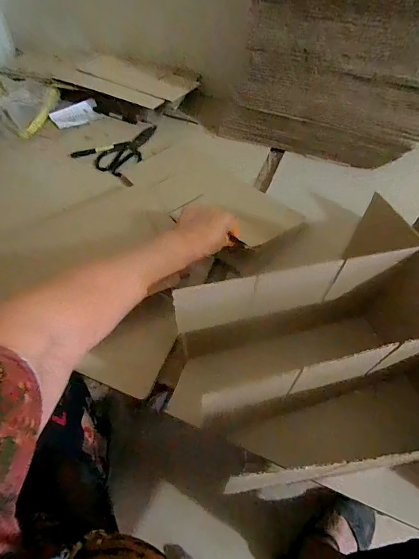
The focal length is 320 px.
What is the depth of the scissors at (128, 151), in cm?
73.7
